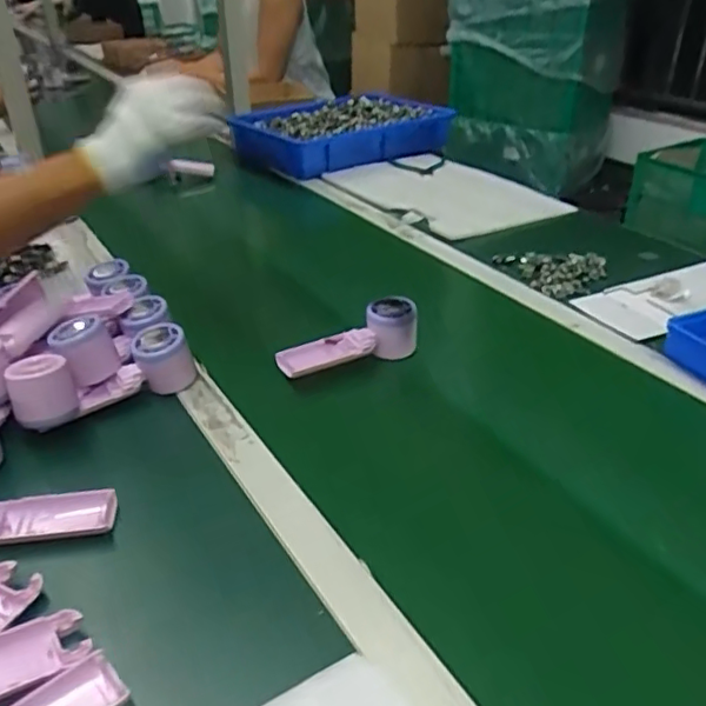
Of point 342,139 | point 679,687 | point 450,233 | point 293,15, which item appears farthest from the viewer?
point 293,15

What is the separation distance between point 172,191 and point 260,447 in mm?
943

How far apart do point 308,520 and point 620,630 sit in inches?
12.03

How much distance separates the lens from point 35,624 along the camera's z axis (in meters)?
0.45

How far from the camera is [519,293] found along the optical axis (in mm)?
875

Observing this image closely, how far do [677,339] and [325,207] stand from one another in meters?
0.62

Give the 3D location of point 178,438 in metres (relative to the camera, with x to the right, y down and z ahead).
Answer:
(-0.163, 0.079, 0.622)

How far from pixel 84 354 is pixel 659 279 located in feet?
2.38

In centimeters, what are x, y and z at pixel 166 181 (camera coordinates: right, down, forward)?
(-38.5, -35.3, 138.1)

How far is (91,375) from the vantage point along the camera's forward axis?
685mm

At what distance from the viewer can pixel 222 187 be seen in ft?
4.61

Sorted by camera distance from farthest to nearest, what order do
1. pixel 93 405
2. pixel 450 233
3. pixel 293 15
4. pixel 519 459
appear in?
pixel 293 15
pixel 450 233
pixel 519 459
pixel 93 405

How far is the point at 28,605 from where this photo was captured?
1.577 ft

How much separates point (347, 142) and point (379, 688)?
3.935ft

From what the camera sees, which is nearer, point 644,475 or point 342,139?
point 644,475

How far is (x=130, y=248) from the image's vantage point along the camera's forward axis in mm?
1543

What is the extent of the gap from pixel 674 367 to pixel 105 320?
637 mm

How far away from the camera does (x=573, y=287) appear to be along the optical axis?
35.25 inches

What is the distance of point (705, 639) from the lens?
0.59 metres

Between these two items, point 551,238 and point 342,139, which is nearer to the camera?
point 551,238

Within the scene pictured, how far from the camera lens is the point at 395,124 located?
4.770 feet

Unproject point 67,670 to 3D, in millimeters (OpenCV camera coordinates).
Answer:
(-181, 201, 424)

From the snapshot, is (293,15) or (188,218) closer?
(188,218)
